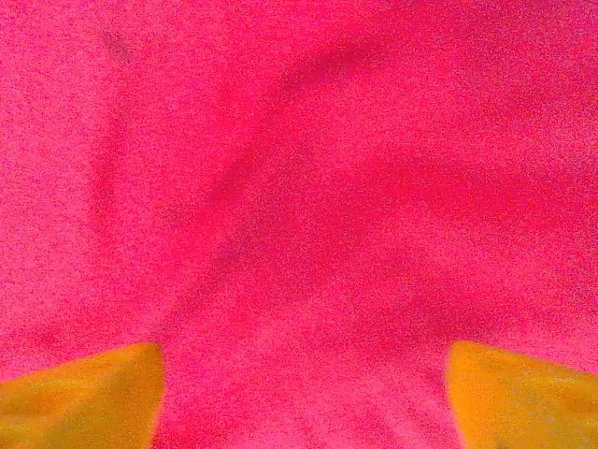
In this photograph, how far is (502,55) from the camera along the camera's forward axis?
0.331 feet

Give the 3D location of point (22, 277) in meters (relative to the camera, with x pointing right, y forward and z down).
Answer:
(-0.120, 0.155, 0.024)

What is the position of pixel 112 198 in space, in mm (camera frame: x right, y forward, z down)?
(-71, 136, -8)

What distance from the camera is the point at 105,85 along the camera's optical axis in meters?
0.124

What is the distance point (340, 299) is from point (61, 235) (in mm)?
114

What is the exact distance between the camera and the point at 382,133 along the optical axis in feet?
0.370

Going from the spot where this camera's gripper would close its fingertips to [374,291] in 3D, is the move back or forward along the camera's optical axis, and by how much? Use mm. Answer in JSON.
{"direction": "forward", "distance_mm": 35}

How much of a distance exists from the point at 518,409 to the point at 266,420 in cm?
11.7

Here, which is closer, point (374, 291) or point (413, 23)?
point (413, 23)

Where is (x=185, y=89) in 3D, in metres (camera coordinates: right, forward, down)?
(-0.039, 0.120, -0.043)

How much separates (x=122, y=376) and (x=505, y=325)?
11.8 centimetres

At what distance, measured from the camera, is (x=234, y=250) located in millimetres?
133

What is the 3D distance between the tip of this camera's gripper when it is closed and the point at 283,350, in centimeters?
5.2

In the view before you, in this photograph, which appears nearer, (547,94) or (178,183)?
(547,94)

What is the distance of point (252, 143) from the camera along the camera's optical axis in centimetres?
12.1

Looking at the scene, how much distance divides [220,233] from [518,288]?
103mm

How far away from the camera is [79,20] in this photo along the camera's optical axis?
119mm

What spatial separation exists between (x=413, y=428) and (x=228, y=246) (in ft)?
0.337

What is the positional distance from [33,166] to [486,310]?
0.571 feet

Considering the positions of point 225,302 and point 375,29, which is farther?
point 225,302

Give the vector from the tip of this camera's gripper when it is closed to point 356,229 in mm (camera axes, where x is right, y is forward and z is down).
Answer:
(18, 30, -32)

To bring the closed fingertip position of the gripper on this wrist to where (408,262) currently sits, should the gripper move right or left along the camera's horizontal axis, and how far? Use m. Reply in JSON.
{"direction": "right", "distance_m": 0.035}

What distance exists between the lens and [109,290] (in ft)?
0.488

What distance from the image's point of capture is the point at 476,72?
0.104 m

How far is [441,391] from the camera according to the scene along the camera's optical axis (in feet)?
0.448
